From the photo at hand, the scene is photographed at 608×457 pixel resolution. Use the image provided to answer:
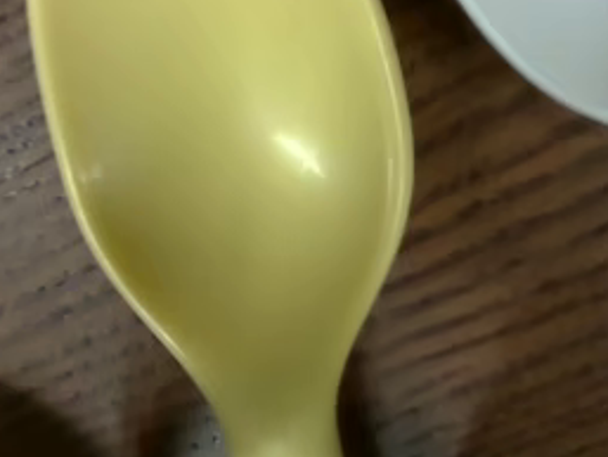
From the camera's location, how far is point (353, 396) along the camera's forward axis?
91 millimetres

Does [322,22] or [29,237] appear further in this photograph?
[29,237]

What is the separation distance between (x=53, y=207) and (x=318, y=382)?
0.04 metres

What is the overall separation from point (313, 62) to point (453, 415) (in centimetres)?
4.7

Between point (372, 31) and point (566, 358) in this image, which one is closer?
point (372, 31)

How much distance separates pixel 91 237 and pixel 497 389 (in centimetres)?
4.9

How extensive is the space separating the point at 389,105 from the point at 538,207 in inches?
0.89

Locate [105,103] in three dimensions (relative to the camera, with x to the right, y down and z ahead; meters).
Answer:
(-0.018, -0.011, 0.068)

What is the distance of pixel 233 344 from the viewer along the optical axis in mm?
77

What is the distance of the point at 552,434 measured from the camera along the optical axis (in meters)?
0.09

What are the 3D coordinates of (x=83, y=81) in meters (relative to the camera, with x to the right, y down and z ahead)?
(-0.019, -0.013, 0.067)

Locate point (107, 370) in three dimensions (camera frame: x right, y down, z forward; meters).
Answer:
(-0.024, 0.017, 0.093)

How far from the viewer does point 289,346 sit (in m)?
0.08

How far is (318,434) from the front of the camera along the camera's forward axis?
0.08 metres

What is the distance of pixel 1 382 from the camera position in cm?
9.5

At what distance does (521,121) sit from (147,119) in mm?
36

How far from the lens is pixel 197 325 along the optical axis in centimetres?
7.6

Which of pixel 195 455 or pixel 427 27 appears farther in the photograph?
pixel 195 455

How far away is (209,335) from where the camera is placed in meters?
0.08

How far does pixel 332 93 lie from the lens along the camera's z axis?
0.219ft

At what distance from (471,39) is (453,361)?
0.119 ft
